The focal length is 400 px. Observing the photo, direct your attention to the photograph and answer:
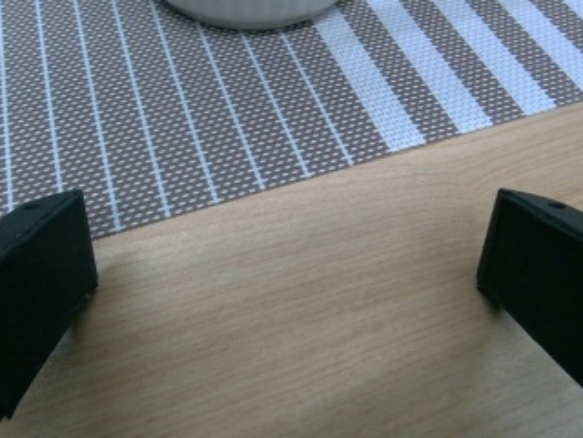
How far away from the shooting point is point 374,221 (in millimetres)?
103

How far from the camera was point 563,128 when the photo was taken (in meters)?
0.12

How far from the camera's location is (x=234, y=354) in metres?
0.09

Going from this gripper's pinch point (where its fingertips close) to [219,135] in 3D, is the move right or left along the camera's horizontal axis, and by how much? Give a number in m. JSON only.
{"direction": "left", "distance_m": 0.023}

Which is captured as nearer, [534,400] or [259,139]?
[534,400]

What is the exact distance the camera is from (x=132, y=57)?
0.12 meters

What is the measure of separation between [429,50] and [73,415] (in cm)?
14.3

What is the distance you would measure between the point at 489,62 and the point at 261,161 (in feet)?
0.28

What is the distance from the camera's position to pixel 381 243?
101 millimetres

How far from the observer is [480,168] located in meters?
0.11

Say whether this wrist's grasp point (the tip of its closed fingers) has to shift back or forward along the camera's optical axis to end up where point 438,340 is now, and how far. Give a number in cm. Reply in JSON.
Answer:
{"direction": "back", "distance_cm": 2.2}

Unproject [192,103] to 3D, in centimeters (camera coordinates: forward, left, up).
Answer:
(11.7, 3.0, 3.5)

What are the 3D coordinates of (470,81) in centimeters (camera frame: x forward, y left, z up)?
(12.9, -5.7, 4.4)

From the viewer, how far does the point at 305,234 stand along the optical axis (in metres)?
0.10

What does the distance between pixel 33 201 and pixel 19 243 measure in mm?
17

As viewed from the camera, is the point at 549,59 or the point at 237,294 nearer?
the point at 237,294

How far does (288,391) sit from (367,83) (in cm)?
9.3

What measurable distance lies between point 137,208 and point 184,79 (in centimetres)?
4.7

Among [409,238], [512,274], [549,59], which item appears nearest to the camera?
[512,274]

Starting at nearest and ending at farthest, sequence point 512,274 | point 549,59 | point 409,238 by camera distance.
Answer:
point 512,274, point 409,238, point 549,59

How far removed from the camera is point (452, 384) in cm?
8.7

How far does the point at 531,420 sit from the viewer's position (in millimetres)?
85

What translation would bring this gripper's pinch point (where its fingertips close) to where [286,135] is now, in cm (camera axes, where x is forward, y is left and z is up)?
(0.1, 0.4, 3.0)

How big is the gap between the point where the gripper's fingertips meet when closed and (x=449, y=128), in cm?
5.5

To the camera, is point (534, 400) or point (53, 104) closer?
point (534, 400)

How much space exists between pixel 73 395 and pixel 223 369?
32 millimetres

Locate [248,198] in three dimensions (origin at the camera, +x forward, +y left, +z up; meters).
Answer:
(0.104, 0.011, 0.006)
